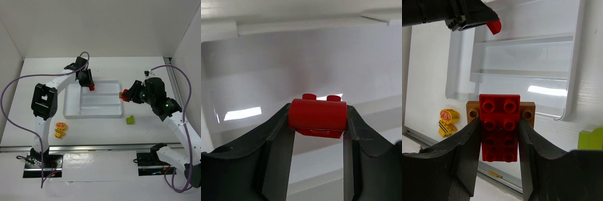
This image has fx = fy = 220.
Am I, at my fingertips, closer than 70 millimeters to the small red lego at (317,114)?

Yes.

